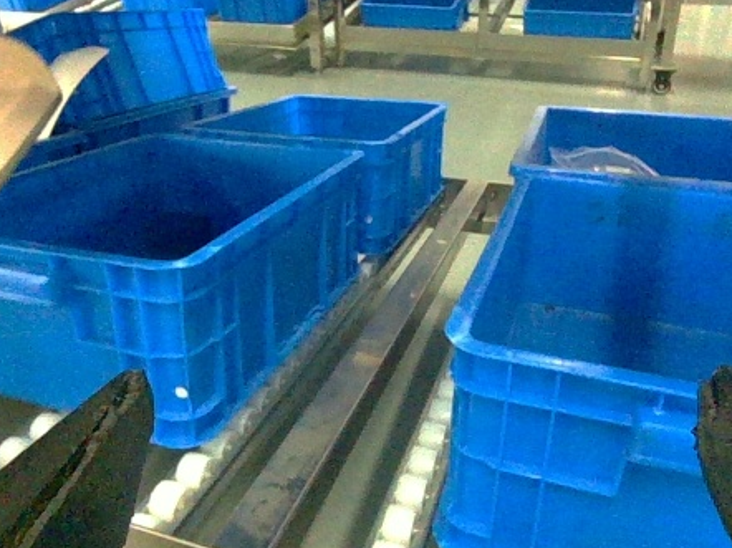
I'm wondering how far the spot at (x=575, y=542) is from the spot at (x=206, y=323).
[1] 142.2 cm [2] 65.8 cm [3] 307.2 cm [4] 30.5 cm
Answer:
4
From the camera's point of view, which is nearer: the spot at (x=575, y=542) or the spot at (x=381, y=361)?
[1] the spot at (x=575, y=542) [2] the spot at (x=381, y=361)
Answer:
1
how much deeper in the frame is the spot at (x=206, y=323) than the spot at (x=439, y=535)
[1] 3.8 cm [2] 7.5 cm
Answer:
2
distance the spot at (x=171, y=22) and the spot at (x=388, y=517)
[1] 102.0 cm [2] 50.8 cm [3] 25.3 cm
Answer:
1
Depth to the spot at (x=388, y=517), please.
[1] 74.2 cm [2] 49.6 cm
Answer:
2
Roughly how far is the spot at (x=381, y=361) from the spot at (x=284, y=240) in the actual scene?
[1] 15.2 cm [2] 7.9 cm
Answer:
1
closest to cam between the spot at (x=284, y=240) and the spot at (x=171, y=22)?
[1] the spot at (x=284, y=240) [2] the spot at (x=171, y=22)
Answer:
1
